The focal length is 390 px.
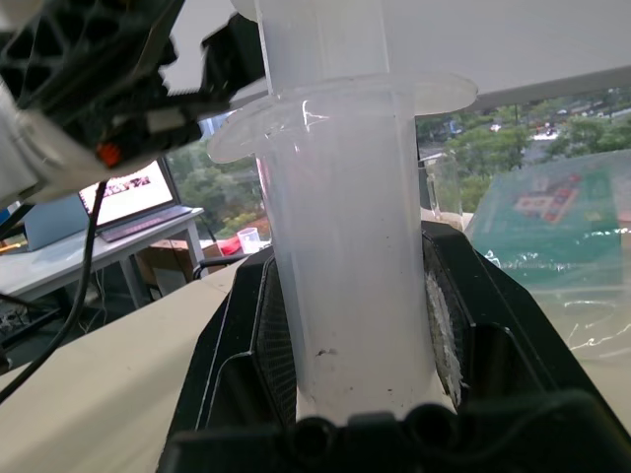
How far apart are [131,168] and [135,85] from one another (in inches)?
3.19

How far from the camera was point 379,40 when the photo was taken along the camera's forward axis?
3.17 inches

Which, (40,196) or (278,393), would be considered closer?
(278,393)

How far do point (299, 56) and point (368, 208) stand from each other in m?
0.035

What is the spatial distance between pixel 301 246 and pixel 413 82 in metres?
0.038

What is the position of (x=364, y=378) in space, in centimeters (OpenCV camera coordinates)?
(1.1, 3.0, 8.2)

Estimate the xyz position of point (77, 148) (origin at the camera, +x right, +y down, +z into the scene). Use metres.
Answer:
(-0.106, -0.040, 0.172)

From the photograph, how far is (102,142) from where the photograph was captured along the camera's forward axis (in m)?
0.169

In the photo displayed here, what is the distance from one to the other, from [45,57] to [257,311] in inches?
3.67

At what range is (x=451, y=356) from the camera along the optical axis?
69 mm

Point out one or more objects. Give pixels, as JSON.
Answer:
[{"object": "clear barrel", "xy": [345, 247]}]

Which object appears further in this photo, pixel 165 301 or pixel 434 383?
pixel 165 301

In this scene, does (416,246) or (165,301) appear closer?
(416,246)

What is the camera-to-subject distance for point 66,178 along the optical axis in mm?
194

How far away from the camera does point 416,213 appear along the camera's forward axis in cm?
8.1

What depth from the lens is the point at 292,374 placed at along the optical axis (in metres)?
0.081

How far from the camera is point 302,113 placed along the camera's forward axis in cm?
7.3

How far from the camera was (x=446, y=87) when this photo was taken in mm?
75
